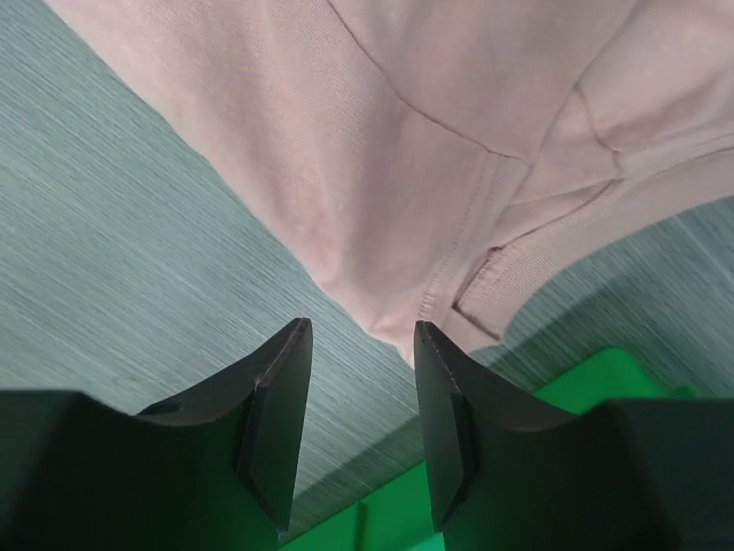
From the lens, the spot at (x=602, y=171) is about 16.6 cm away.
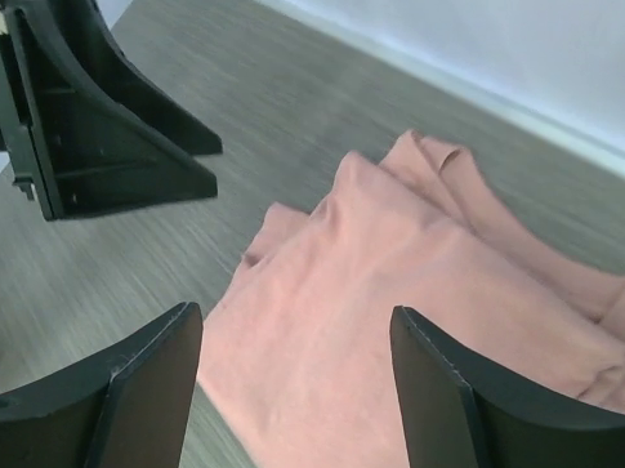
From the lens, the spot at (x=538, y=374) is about 25.6 cm away.
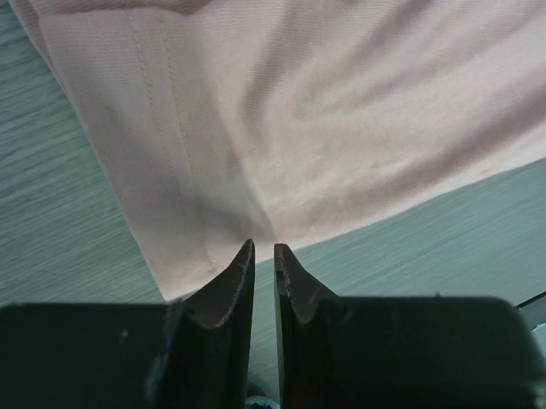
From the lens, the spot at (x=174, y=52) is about 10.0 cm away.
